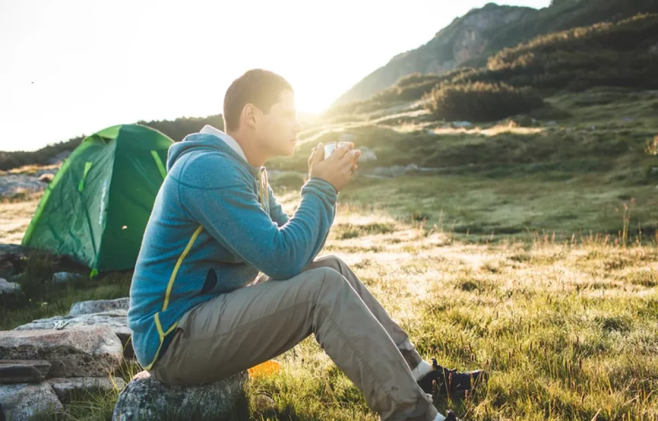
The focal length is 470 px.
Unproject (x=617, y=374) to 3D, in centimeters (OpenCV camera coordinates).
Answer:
(176, 100, 288)

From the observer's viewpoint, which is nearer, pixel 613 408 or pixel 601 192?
pixel 613 408

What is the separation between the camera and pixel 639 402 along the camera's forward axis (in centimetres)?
249

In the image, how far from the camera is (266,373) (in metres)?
3.21

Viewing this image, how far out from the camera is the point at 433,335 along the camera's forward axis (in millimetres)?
3711

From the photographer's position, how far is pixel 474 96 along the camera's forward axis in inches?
1417

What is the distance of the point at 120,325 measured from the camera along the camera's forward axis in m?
4.18

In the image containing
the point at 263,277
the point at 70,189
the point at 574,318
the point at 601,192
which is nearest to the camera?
the point at 263,277

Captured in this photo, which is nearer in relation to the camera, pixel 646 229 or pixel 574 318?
pixel 574 318

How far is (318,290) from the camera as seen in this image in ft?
7.52

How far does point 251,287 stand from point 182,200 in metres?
0.55

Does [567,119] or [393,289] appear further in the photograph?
[567,119]

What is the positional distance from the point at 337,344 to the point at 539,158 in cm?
2147

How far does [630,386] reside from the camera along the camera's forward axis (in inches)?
107

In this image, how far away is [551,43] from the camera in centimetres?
5078

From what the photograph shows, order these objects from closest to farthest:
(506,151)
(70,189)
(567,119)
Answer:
(70,189), (506,151), (567,119)

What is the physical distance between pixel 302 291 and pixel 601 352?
2.30 m

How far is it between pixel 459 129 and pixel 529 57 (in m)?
25.3

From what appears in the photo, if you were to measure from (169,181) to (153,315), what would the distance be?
0.69m

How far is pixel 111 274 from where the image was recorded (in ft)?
25.4

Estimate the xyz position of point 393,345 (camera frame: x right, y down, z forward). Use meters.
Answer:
(0.31, 0.65, 2.26)

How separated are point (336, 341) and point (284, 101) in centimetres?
134

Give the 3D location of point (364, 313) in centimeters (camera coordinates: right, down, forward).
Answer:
(17, 50, 227)
